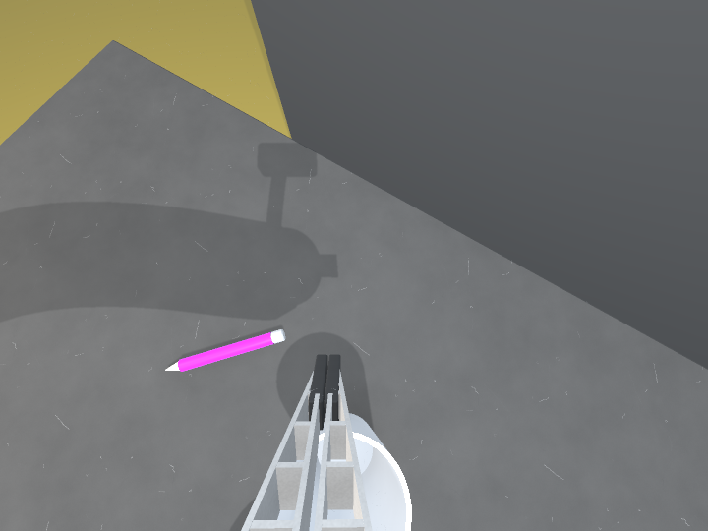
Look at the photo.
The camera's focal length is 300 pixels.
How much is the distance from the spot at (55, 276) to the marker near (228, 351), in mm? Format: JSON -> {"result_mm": 210}
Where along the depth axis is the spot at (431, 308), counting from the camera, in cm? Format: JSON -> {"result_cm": 30.9}
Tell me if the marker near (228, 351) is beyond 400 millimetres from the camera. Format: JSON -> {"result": false}
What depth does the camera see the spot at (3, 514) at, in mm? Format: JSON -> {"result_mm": 262}
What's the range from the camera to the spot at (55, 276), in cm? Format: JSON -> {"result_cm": 31.6}
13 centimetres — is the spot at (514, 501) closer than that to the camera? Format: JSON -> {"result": false}
